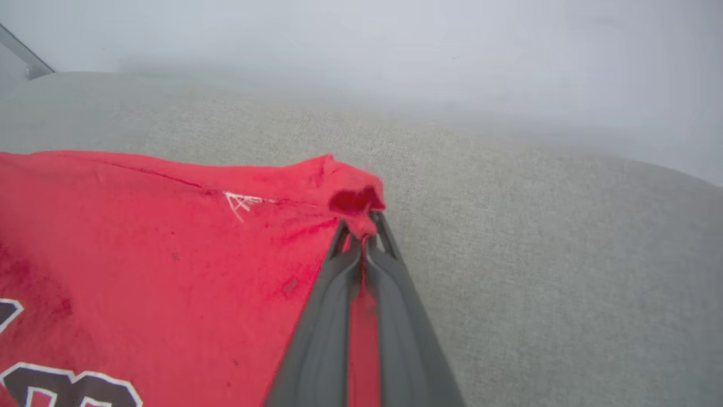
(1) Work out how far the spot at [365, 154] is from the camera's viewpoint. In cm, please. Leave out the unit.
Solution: 30.5
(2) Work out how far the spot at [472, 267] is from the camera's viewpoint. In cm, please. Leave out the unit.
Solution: 23.1
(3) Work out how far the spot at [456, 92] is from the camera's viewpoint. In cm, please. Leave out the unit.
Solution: 41.9
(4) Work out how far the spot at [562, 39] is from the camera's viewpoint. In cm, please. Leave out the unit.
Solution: 31.8
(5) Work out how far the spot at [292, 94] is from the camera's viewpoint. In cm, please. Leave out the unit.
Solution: 51.3
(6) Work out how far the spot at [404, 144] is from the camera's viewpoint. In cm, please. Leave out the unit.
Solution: 31.3
